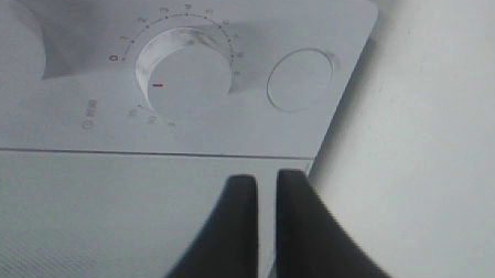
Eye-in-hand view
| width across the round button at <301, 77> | 0.034 m |
